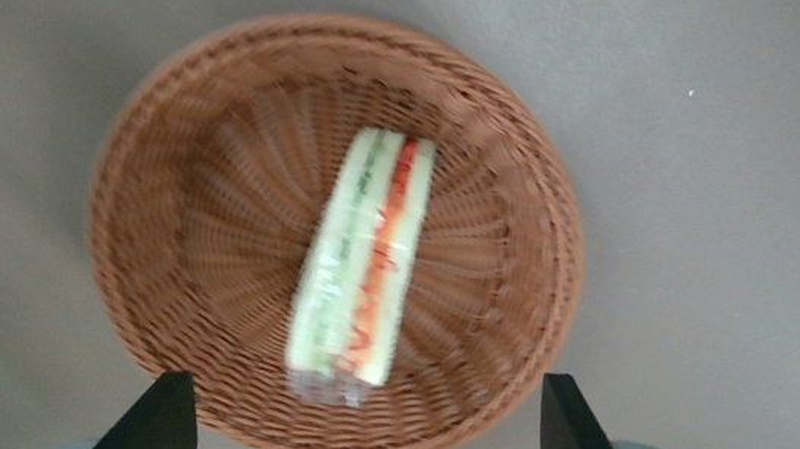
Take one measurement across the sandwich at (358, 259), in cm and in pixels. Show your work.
Actual span ~ 15.9 cm
Opposite edges: (326, 402), (388, 130)
Apparent span = sqrt((388 - 326)**2 + (402 - 130)**2) = 279 px
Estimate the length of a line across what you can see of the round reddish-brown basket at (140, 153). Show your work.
Actual span ~ 28.9 cm
Opposite edges: (90, 239), (580, 239)
Apparent span = 580 - 90 = 490 px
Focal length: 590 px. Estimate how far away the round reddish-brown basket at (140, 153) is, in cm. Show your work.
Distance = focal length * actual span / apparent span = 590 * 28.9 / 490 = 34.8 cm
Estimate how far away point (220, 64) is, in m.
0.315
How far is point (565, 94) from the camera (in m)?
0.363
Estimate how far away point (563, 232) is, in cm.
33.4
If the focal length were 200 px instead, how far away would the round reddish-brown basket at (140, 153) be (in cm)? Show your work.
Distance = focal length * actual span / apparent span = 200 * 28.9 / 490 = 11.8 cm
